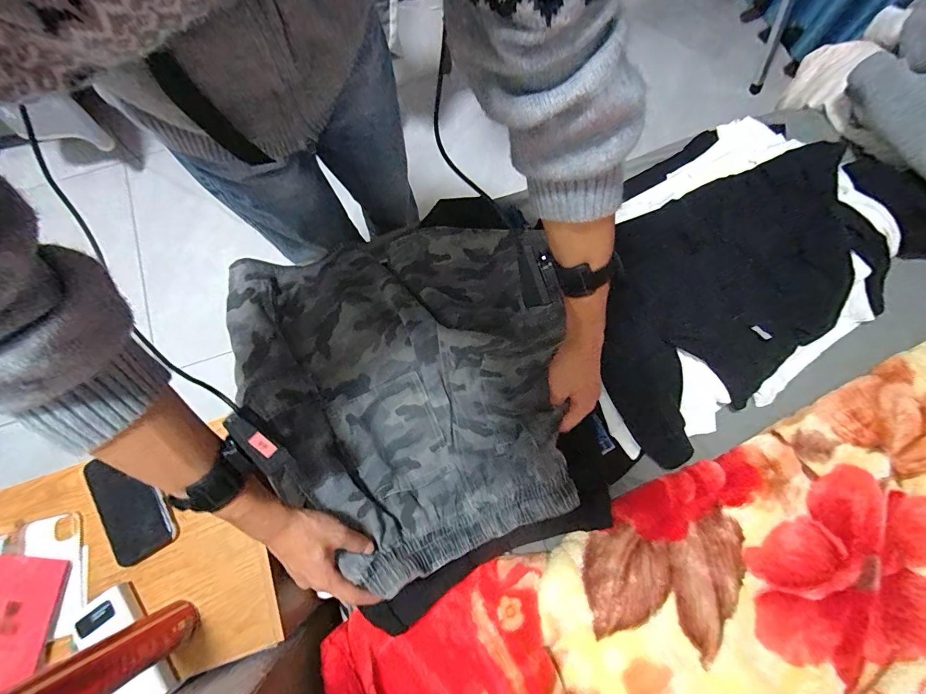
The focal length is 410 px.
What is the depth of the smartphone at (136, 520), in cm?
54.6
